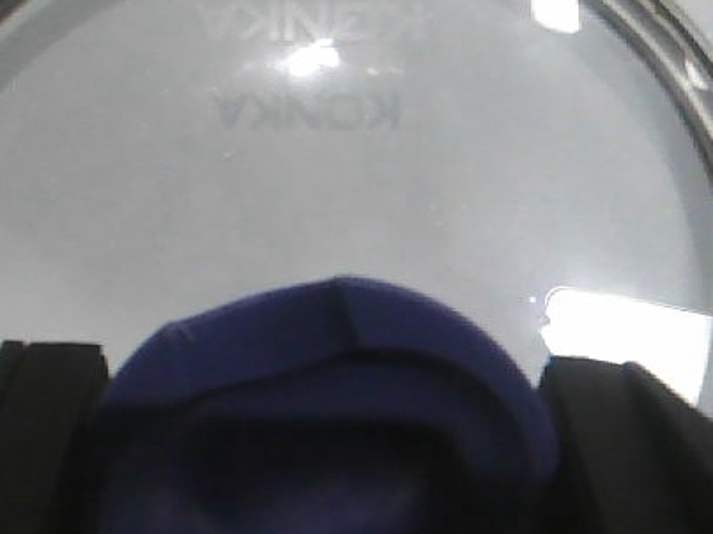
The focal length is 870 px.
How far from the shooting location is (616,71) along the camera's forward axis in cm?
15.8

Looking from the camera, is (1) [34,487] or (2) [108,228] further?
(2) [108,228]

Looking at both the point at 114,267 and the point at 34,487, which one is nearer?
the point at 34,487

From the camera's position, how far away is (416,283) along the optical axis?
0.17m

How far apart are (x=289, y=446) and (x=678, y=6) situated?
11.1 cm

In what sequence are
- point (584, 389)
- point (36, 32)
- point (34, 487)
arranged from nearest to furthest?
point (34, 487) → point (584, 389) → point (36, 32)

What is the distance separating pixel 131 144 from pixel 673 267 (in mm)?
104

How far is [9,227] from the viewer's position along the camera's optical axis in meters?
0.16

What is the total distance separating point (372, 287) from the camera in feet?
0.29

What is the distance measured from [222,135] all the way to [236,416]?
0.08 meters

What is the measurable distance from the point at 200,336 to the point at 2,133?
87mm

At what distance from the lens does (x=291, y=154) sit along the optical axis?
0.16 meters

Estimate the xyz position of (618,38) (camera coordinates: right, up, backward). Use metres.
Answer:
(0.047, 0.041, -0.156)

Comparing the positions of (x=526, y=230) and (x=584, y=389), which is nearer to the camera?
(x=584, y=389)

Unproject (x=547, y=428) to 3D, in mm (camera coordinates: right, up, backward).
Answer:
(20, -17, -95)

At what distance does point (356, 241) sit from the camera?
0.537 ft

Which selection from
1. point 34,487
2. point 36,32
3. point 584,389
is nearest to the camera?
point 34,487

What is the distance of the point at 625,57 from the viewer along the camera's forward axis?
157 millimetres

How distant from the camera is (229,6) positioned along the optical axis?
0.496 feet

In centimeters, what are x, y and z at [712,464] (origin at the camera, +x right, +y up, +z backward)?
(3.3, -1.8, -8.5)

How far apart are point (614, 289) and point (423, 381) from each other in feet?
0.29

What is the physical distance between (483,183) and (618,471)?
0.08 m

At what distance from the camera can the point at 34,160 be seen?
15.7 centimetres
